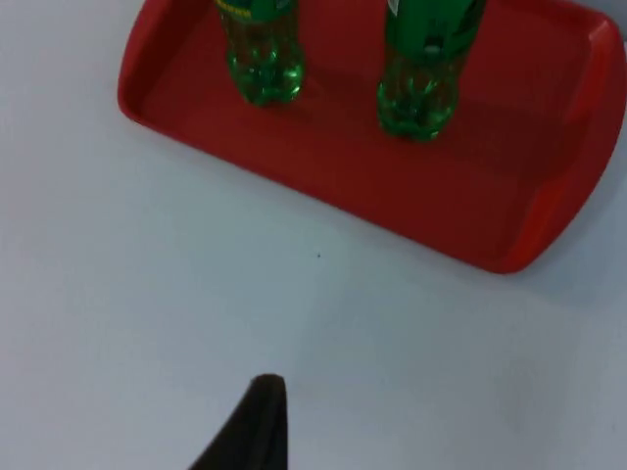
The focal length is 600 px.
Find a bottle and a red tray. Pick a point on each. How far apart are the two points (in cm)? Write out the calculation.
Bottle: at (265, 53), depth ≈ 43.6 cm
Red tray: at (488, 193), depth ≈ 44.9 cm
Offset in the image plane ≈ 19.4 cm
Depth offset = 44.9 - 43.6 = 1.3 cm
Straight-line distance = √(offset in the image plane² + depth offset²) = √(19.4² + 1.3²) = 19.4 cm
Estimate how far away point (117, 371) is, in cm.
41.2
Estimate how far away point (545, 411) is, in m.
0.391
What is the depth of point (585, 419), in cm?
38.8
